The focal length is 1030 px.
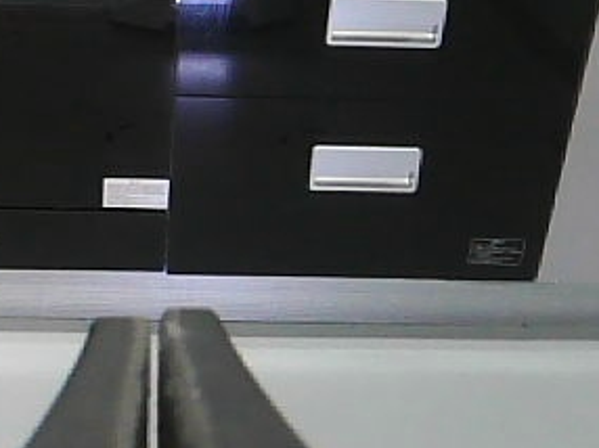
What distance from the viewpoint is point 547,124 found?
161.5cm

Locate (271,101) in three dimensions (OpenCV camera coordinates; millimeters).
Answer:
(-40, -176, 1525)

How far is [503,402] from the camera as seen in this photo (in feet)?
5.408

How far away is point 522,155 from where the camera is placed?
1.638 m

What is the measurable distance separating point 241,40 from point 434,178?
0.378 metres

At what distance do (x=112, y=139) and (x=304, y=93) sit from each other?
28.9 centimetres

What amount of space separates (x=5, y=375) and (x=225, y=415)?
153.0cm

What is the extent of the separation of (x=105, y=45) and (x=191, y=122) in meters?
0.175

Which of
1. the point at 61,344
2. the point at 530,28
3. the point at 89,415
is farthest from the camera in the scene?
the point at 61,344

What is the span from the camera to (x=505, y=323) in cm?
180.7

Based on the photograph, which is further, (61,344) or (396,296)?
(396,296)

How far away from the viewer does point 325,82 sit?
1523 millimetres

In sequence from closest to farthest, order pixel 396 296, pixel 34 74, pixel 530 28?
pixel 34 74 → pixel 530 28 → pixel 396 296

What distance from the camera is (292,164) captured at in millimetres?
1585

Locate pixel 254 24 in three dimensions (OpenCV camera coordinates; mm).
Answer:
(-61, -278, 1458)

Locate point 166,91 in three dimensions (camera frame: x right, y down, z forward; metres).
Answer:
(-0.189, -0.189, 1.488)

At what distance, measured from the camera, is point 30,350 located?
160.9 centimetres

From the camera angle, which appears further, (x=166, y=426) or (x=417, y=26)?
(x=417, y=26)

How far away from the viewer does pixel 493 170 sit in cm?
164.3

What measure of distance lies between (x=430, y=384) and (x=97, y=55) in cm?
70.5

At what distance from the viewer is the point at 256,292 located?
5.586 ft

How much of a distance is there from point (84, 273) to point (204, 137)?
299mm

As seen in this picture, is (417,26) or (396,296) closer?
(417,26)
